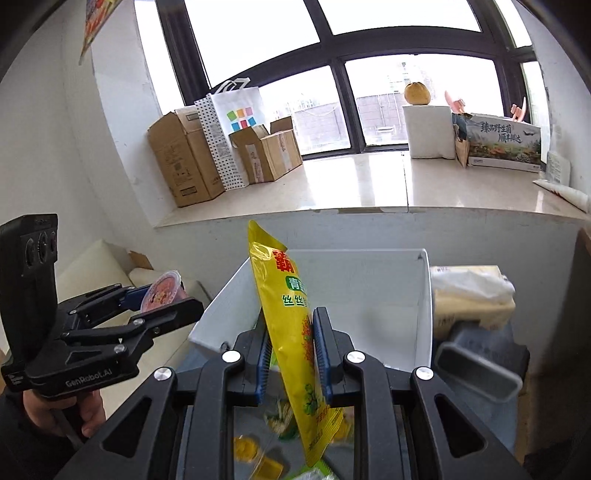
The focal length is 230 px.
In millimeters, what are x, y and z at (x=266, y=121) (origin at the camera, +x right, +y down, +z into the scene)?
(-111, -592, 880)

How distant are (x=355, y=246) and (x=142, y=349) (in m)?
0.431

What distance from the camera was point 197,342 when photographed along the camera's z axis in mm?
253

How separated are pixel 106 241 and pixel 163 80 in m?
0.940

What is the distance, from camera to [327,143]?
900mm

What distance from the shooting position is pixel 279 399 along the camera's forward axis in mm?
264

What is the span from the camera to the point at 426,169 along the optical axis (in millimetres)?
514

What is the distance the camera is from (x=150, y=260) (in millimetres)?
995

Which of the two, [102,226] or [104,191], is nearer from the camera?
[104,191]

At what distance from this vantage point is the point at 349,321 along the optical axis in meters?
0.358

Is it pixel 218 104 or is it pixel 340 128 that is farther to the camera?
pixel 340 128

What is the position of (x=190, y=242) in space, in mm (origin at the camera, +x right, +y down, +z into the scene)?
(-348, -45, 724)

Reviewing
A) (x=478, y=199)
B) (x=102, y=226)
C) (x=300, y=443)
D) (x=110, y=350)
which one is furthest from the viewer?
(x=102, y=226)

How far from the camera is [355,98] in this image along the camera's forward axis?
72.0 centimetres

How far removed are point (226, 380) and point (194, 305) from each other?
8.9 centimetres

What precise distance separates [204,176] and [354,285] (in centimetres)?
67.2

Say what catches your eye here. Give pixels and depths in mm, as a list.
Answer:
- yellow snack pouch (292, 332): 98 mm

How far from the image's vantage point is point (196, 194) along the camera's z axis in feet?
2.674
